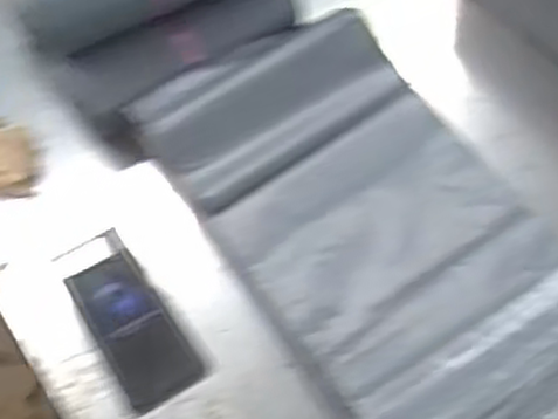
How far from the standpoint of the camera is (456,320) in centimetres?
71.0

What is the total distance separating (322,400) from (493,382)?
142mm

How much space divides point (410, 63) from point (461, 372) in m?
0.35

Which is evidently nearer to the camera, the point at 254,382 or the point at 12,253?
the point at 254,382

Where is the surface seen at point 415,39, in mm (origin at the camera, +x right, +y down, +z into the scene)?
(141, -175, 922)

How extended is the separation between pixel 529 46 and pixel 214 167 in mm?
339

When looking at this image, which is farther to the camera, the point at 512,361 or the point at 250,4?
the point at 250,4

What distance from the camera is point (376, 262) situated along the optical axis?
76.0 centimetres

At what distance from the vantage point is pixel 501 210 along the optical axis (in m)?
0.76

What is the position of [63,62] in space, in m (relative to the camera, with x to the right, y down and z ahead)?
(-0.201, -0.137, 0.863)

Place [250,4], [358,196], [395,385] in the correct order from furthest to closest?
[250,4], [358,196], [395,385]

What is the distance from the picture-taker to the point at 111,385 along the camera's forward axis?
77.2 cm

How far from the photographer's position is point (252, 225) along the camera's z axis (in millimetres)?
783

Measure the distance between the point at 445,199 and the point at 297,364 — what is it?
19.4cm

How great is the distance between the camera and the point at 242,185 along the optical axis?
80.0 cm

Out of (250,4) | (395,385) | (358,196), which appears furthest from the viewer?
(250,4)

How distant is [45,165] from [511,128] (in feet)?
1.50

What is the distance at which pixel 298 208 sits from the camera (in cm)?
79.1

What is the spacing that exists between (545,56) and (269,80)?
10.85 inches

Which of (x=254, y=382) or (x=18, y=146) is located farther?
(x=18, y=146)

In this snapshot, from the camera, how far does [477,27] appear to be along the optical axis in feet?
3.02

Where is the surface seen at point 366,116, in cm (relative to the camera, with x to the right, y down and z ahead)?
(8.1, -8.6, 82.7)

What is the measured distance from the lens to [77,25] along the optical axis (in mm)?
842
